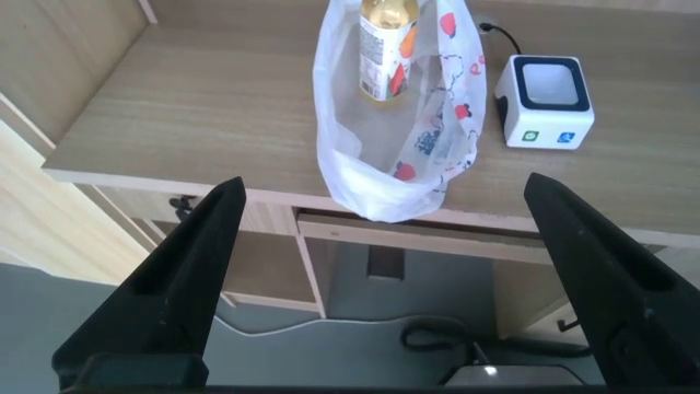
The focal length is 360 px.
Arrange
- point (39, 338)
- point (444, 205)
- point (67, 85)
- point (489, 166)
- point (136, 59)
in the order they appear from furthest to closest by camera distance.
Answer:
point (39, 338) > point (136, 59) > point (67, 85) > point (489, 166) > point (444, 205)

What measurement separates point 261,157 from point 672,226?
49.2 cm

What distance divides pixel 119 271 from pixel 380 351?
70.5 cm

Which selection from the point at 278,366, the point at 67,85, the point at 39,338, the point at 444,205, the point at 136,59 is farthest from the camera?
the point at 39,338

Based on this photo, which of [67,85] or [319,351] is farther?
[319,351]

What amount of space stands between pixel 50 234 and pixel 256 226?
522mm

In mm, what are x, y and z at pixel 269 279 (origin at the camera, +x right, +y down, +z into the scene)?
(-216, 200, 969)

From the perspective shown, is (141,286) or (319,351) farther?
(319,351)

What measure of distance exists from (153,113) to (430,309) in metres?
0.855

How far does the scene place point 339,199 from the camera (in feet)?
1.259

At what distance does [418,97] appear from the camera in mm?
510

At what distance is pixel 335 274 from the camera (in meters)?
1.101

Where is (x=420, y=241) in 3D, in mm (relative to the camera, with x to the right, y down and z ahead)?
(102, 53, 526)

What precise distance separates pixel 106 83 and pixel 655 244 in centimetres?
76.5

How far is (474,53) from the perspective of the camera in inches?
17.78

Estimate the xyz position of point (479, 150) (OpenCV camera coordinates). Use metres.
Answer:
(0.168, -0.071, 0.468)

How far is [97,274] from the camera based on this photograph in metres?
0.963

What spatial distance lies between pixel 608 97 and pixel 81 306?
1402mm

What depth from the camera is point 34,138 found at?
0.467 metres

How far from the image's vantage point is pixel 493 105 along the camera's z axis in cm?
51.4

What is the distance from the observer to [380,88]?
0.477m

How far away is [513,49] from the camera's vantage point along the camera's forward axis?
58.7 cm

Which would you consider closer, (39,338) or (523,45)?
(523,45)
